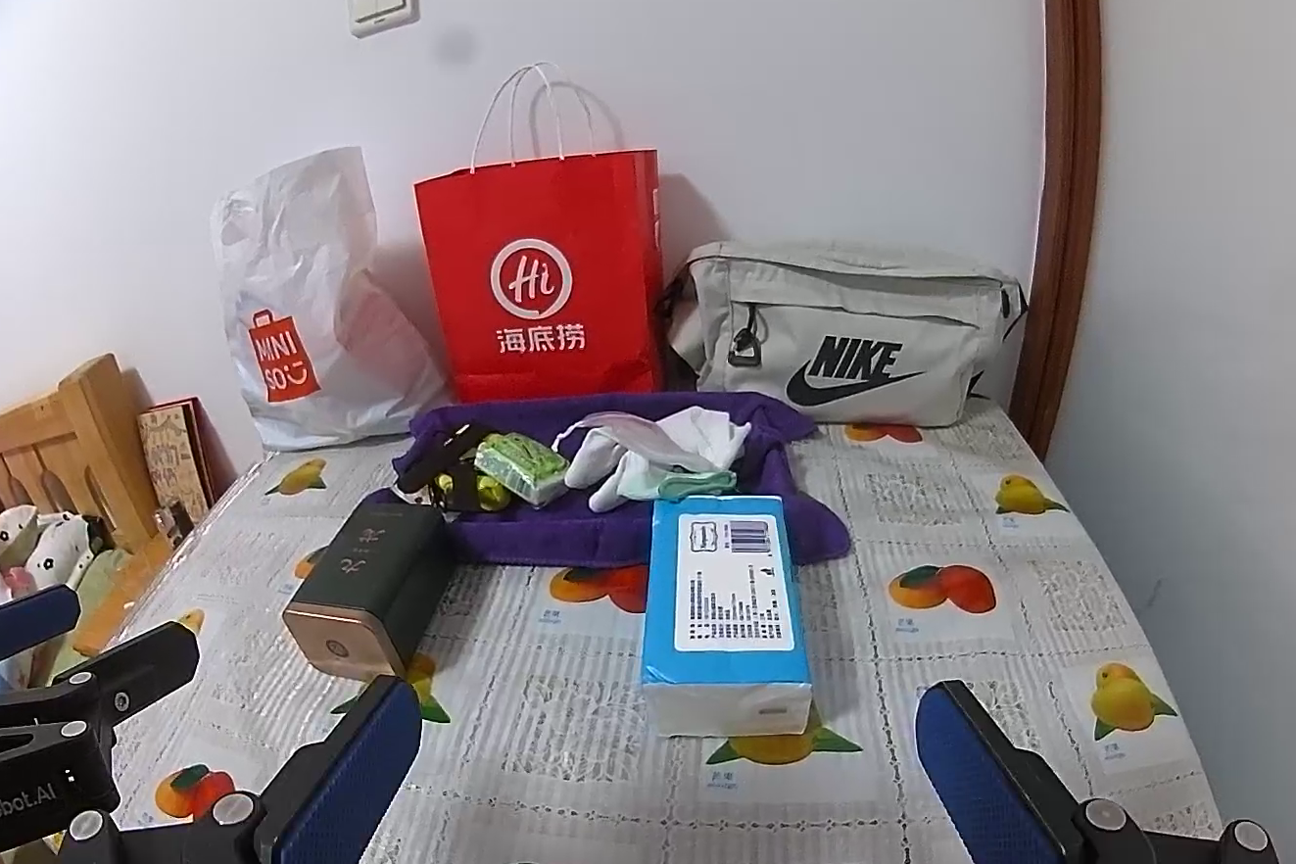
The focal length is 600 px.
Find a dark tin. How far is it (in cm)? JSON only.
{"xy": [369, 596], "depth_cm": 34.3}
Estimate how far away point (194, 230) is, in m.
0.61
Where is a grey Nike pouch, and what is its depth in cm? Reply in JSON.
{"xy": [844, 336], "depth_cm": 55.5}
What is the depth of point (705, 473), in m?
0.44
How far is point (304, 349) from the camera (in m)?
0.52
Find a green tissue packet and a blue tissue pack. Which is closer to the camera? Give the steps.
Green tissue packet: at (521, 463), depth ≈ 48.8 cm
Blue tissue pack: at (724, 610), depth ≈ 33.2 cm
Compare the depths: 33.2 < 48.8
Answer: blue tissue pack
